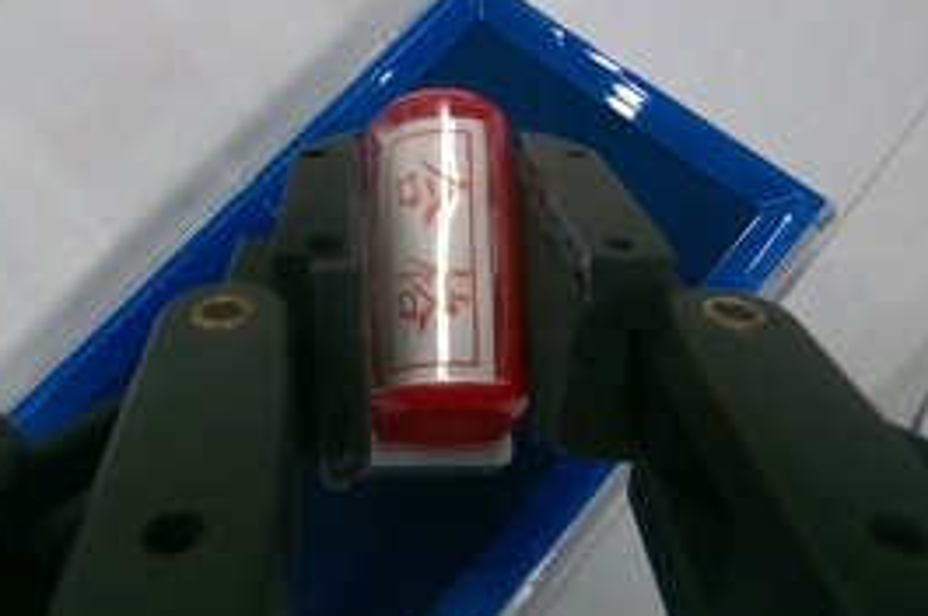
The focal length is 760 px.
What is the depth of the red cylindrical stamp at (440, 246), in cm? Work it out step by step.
True size: about 4.9 cm
Edge pixels: (433, 91), (451, 444)
Size in pixels = sqrt((451 - 433)^2 + (444 - 91)^2) = 353 px
Depth = focal length * true size / size in pixels = 760 * 4.9 / 353 = 10.5 cm
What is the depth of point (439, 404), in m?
0.096
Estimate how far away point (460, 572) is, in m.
0.120
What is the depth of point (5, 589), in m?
0.061
